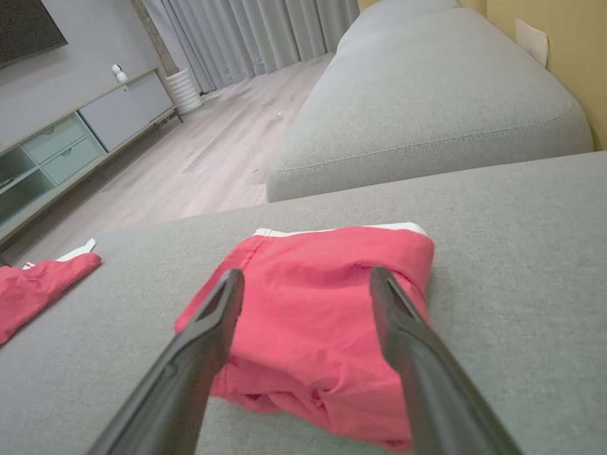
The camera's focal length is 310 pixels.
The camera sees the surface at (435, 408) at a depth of 6cm.
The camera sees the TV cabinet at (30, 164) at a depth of 185cm.
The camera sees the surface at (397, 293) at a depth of 9cm.
